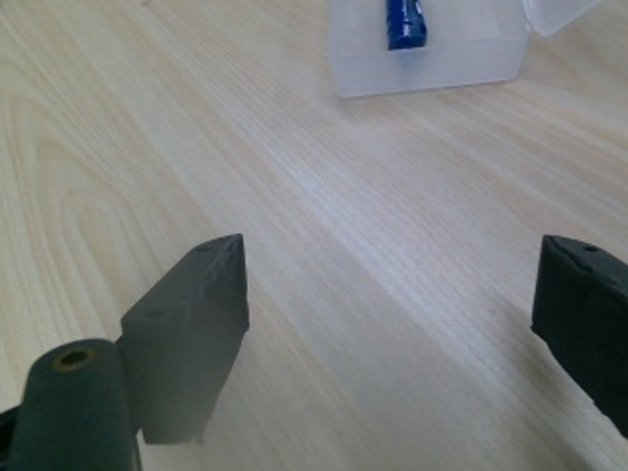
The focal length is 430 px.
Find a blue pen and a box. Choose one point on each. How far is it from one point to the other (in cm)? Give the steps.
Blue pen: pixel (411, 34), depth ≈ 16.8 cm
Box: pixel (471, 53), depth ≈ 15.3 cm
Gap across the image ≈ 2.4 cm
Depth gap = 16.8 - 15.3 = 1.5 cm
Distance = √(gap across the image² + depth gap²) = √(2.4² + 1.5²) = 2.8 cm
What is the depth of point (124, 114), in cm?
18.7
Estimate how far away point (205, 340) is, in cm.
7.6
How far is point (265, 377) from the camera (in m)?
0.122
